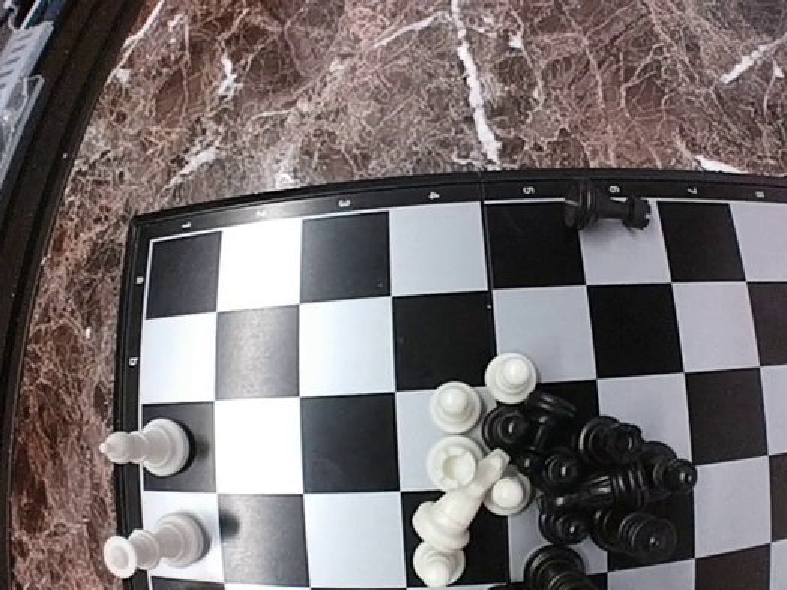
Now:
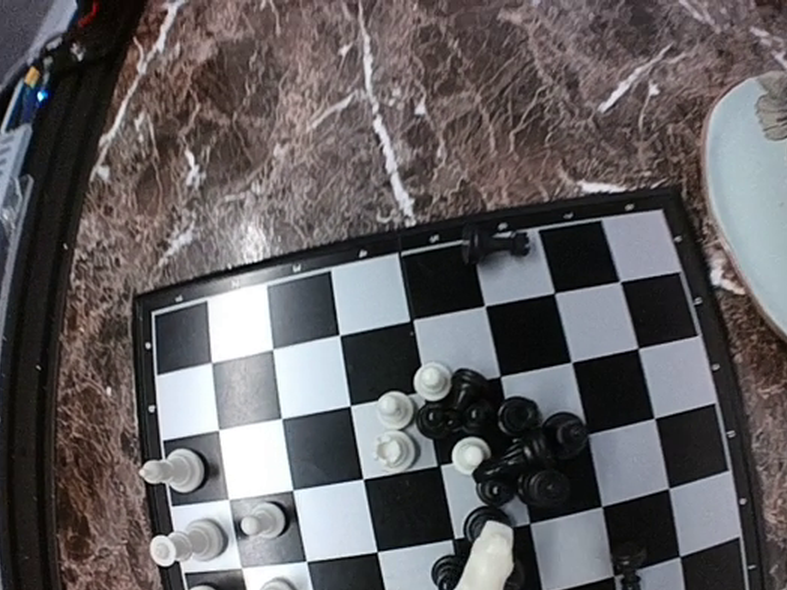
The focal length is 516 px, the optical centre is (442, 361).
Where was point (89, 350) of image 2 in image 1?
[72, 280]
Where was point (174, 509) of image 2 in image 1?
[146, 495]
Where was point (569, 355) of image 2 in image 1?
[682, 362]
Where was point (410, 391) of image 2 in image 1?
[478, 383]
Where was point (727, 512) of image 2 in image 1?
out of view
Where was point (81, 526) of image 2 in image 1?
[38, 493]
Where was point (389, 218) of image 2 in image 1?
[468, 160]
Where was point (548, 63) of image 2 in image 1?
[666, 20]
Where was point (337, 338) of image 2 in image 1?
[387, 299]
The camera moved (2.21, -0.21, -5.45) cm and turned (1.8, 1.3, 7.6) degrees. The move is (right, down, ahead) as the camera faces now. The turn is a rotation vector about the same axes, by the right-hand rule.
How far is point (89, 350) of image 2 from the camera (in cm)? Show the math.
In image 1: (72, 280)
Lens distortion: too large to triangulate
Depth by eye ≈ 24.4 cm
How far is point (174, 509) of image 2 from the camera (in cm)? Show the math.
In image 1: (146, 495)
Lens distortion: too large to triangulate
Depth by eye ≈ 21.0 cm
